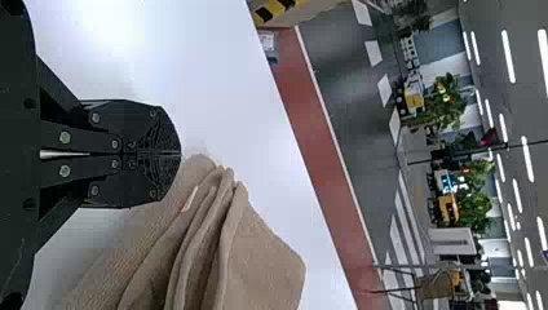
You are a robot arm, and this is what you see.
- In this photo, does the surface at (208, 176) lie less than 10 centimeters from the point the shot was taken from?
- no
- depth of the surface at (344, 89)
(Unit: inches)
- Depth: 154.1 inches.
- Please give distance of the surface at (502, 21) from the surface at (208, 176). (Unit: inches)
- That's roughly 340.7 inches.
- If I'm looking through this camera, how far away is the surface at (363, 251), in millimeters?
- 3144 millimeters from the camera.
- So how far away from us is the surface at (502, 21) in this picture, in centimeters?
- 637.7 centimeters or so.
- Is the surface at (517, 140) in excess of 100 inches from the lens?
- yes
